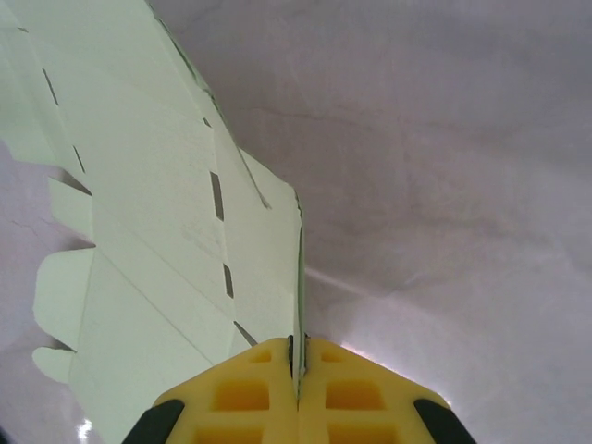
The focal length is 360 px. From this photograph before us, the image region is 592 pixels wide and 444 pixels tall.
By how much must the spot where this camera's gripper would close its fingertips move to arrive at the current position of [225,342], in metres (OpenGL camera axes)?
(-0.039, -0.033, -0.113)

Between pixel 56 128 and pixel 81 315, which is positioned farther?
pixel 81 315

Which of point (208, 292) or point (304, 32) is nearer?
point (304, 32)

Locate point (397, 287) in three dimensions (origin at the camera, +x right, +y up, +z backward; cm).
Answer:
(5.0, -3.1, -17.3)

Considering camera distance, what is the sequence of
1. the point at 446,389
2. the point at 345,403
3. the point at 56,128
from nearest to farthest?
1. the point at 345,403
2. the point at 446,389
3. the point at 56,128

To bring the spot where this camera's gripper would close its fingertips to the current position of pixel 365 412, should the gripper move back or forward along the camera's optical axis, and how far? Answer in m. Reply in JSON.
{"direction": "back", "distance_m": 0.034}

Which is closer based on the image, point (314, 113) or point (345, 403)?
point (345, 403)

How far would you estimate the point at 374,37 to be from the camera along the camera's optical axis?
0.161 meters

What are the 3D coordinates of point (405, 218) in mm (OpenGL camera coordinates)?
(52, 2, -167)

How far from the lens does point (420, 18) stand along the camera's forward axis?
0.151 m

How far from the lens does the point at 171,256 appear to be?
0.209 metres

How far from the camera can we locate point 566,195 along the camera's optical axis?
13.9 centimetres

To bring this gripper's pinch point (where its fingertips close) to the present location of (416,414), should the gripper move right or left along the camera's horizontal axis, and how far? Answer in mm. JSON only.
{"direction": "right", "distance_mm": 18}

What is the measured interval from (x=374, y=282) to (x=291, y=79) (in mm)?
109

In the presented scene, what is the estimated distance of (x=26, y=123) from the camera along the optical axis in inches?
9.58

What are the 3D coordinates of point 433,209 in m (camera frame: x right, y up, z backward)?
(0.063, 0.006, -0.161)

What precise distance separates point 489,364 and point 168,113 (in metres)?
0.183

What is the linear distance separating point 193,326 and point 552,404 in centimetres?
18.3

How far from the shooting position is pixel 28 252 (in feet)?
1.005

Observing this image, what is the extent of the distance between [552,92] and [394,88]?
0.059 meters

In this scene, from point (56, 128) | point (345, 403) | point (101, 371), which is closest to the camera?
point (345, 403)

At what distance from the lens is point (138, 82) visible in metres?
0.166

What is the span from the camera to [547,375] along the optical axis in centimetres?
15.1

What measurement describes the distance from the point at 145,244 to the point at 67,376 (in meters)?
0.176

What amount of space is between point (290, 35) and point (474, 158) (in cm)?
10.4

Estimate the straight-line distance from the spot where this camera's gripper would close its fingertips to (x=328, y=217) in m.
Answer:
0.099

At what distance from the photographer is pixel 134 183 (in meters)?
0.202
